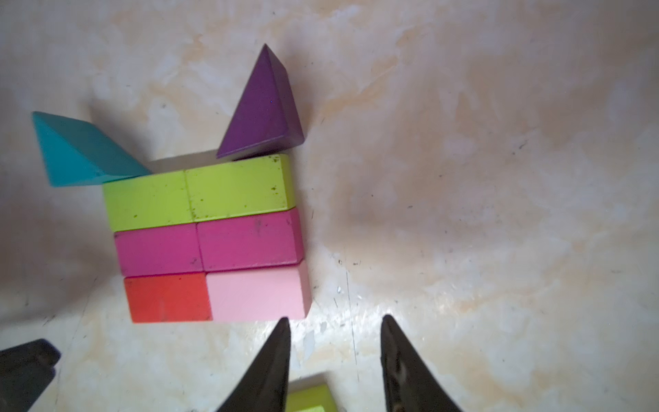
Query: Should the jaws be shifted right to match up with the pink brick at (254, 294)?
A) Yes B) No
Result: B
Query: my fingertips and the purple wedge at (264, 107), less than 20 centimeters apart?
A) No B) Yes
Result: B
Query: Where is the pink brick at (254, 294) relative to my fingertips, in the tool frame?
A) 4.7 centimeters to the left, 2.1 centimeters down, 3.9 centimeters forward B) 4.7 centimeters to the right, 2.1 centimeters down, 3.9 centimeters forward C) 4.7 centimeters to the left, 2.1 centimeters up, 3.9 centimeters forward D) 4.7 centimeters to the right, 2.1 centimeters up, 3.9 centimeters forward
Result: A
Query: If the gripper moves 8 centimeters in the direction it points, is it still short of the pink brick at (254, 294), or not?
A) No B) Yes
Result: A
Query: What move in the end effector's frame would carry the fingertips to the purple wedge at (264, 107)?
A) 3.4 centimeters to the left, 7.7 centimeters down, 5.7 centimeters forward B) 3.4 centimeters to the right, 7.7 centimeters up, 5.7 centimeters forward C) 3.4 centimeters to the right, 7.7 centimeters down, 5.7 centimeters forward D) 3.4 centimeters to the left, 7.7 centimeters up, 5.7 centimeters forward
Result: D
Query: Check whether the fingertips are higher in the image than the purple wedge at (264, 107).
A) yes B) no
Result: B
